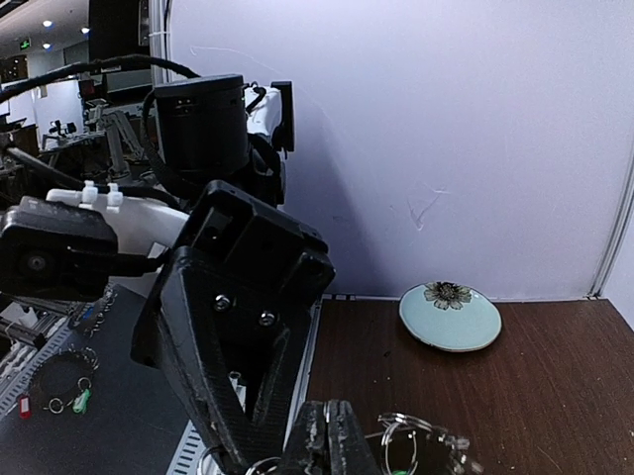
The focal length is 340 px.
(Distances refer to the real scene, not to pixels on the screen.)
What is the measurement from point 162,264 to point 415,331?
50.1 centimetres

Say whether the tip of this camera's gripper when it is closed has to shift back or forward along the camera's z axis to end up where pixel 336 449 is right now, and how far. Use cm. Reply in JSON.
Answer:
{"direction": "back", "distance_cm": 2.6}

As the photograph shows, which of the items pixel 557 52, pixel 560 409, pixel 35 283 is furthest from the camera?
pixel 557 52

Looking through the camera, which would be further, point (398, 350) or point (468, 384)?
point (398, 350)

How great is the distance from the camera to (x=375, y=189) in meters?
0.64

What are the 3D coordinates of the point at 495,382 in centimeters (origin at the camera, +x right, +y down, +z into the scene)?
(27.7, 23.5, 45.1)

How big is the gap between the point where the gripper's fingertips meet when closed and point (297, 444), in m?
0.03

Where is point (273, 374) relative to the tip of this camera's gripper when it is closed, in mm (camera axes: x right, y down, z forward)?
(-20, -1, 29)

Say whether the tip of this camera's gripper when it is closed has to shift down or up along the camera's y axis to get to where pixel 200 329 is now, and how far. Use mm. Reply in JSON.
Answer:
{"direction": "up", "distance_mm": 22}

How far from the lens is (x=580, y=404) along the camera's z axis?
0.38m

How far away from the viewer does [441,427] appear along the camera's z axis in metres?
0.39

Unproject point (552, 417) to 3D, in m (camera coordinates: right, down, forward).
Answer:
(0.348, 0.275, 0.372)

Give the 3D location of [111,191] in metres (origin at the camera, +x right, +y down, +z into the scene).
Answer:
(-0.089, -0.018, 0.123)

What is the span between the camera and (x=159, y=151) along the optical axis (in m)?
0.19

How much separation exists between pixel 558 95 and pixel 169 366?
0.72 m

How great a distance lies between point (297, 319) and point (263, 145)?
0.576 feet

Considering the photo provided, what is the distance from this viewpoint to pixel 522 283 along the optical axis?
2.258 ft

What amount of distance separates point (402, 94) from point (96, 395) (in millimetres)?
726

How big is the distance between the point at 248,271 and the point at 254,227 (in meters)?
0.02

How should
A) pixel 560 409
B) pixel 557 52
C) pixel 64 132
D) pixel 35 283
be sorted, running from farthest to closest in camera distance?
1. pixel 64 132
2. pixel 557 52
3. pixel 560 409
4. pixel 35 283

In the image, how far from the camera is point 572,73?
0.47 meters

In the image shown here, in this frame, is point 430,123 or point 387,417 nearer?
point 387,417

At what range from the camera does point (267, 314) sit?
5.34 inches

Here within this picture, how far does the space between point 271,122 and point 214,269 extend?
0.27 meters

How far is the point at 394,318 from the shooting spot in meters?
0.61

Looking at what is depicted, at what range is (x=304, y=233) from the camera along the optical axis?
0.502ft

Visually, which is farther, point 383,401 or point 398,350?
point 398,350
